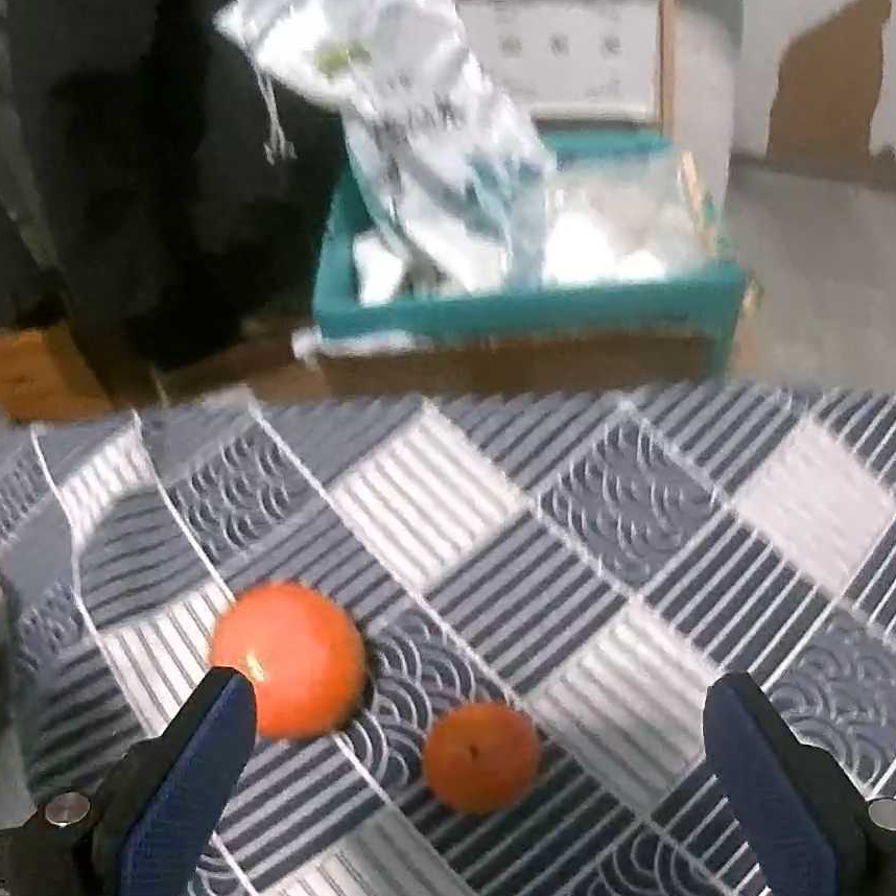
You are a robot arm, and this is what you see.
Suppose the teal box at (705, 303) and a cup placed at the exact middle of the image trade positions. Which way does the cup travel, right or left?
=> right
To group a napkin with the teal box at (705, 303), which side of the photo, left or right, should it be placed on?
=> right
